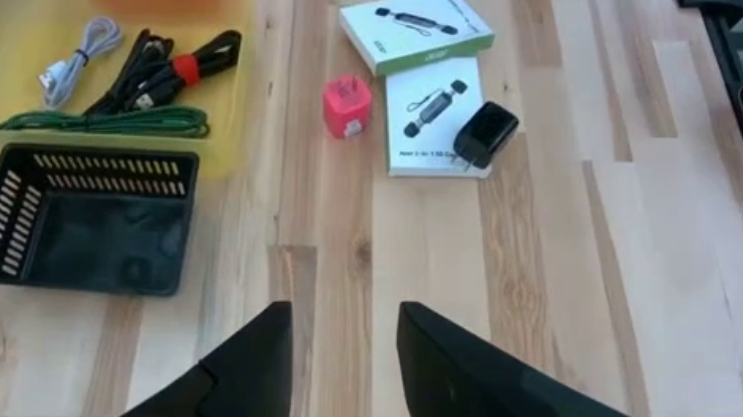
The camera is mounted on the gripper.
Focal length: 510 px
Would swinging the camera right bring the small black plug-in charger block at x=486, y=131 closer to the middle of the image?
yes
Someone directly behind the camera, looking where it looks, wants to face the small black plug-in charger block at x=486, y=131. Should they turn left or right?
right
